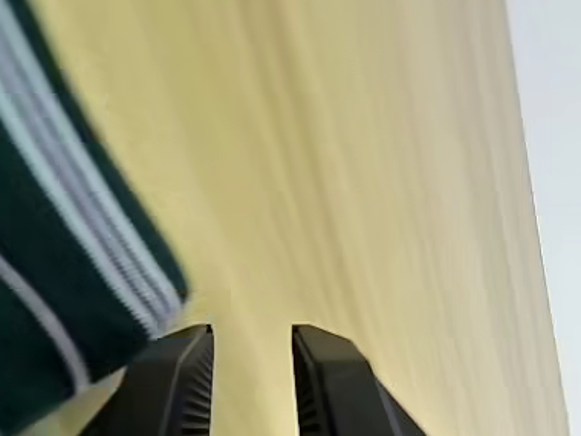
[request] Determine whether the spot at (285, 94) or the spot at (378, 384) is closer to the camera. Reply in plain English.
[reply] The spot at (378, 384) is closest.
[request] I'm trying to figure out if the spot at (156, 259) or the spot at (285, 239) is closer to the camera. Which? Reply in plain English.
[reply] Closer: the spot at (156, 259)
[request] How far does the camera sit from the spot at (20, 120) (metres)? Reply in plain English.
[reply] It's 0.084 m away.
[request] please estimate depth for the spot at (35, 185)
Measure in metres. Reply in plain English.
[reply] It's roughly 0.083 m from the lens.
[request] How far back from the lens is the spot at (84, 233) (metres)? Reply in plain English.
[reply] The spot at (84, 233) sits about 0.090 m away.
[request] Straight-line distance, the spot at (156, 259) to the spot at (84, 233) (metres)? Reply in plain English.
[reply] That's roughly 0.018 m.
